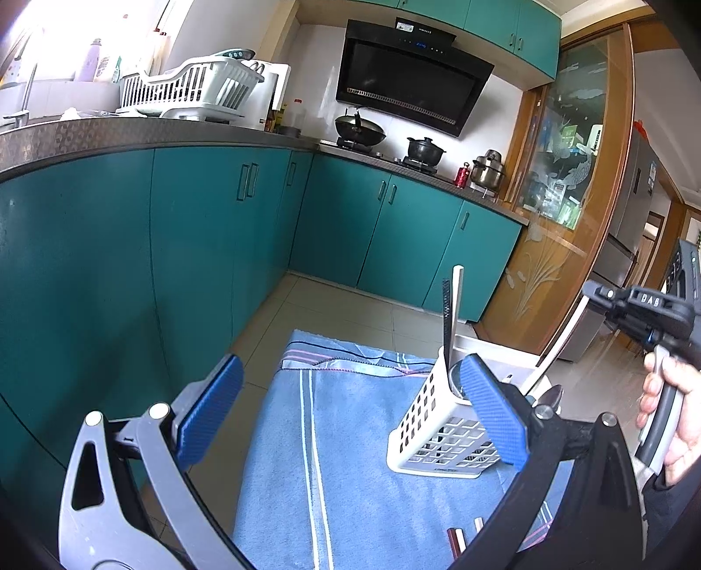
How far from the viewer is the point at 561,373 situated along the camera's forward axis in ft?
4.569

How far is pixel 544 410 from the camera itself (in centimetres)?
6.5

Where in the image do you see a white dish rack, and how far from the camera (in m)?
[188, 88], 0.443 m

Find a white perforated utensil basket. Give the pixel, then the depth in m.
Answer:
(442,428), 0.210 m

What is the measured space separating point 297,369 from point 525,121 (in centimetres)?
216.6

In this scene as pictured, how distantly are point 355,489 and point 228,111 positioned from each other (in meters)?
0.821

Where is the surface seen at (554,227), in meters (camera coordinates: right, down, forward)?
(1.077, -0.269, 1.106)

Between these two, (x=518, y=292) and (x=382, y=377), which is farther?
(x=518, y=292)

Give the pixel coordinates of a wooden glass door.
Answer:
(569,176)

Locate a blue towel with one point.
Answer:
(341, 443)

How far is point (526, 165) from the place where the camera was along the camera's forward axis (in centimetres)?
144.0

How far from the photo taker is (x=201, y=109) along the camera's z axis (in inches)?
18.75

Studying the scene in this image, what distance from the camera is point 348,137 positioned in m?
1.426

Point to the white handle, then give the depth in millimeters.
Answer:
(556, 351), 225 millimeters

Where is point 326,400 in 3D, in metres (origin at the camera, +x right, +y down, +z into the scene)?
(-0.033, 0.164, 0.337)

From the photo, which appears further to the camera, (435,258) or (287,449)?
(435,258)

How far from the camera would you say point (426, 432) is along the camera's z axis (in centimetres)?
21.9

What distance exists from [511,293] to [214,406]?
1.633m

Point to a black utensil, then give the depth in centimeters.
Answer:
[447, 320], 23.1 centimeters

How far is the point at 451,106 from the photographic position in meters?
1.418

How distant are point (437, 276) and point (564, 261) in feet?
2.490

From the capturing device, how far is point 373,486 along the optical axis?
9.32 inches

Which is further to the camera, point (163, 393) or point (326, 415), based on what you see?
point (163, 393)
